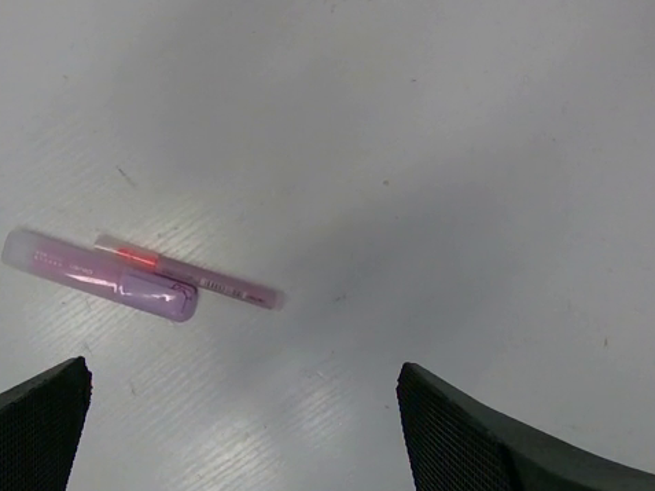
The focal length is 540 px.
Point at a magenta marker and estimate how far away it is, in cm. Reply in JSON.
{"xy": [47, 257], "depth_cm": 32.8}
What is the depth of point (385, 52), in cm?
32.6
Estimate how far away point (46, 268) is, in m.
0.33
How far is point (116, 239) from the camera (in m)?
0.33
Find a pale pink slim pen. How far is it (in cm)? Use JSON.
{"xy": [135, 255], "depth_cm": 32.8}
